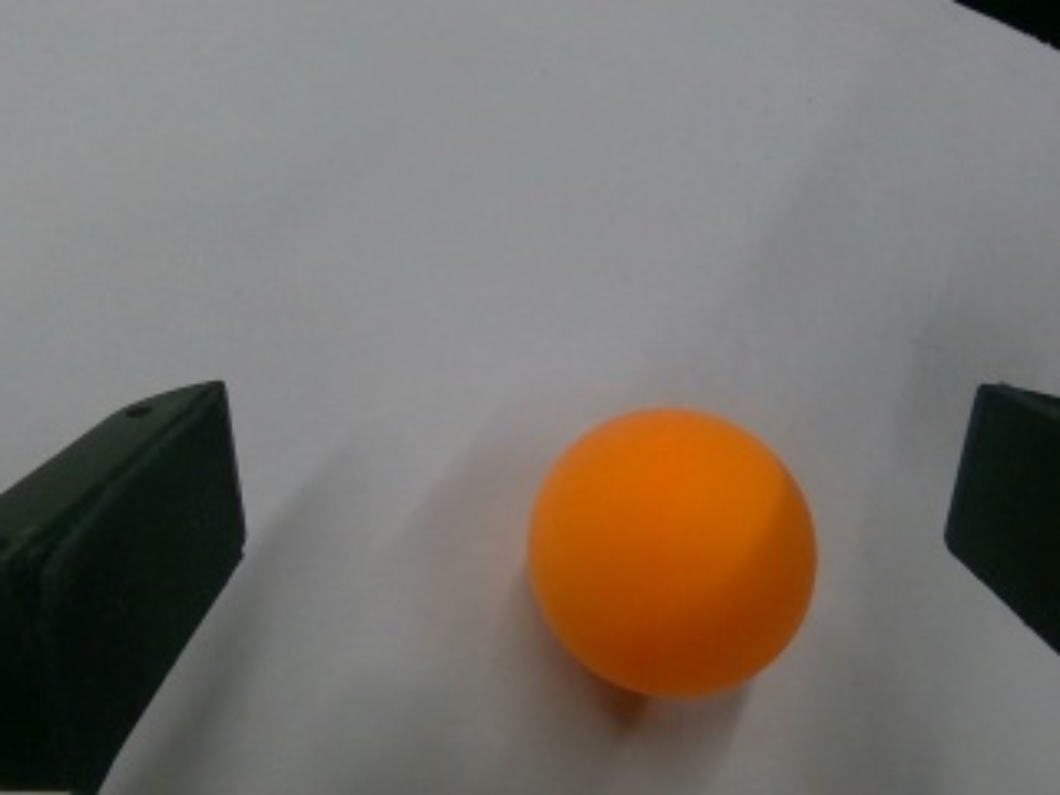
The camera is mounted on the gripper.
Q1. To pick up the ball, how wide is it across? Round it. Tell me briefly.
A1. 4 centimeters or so.

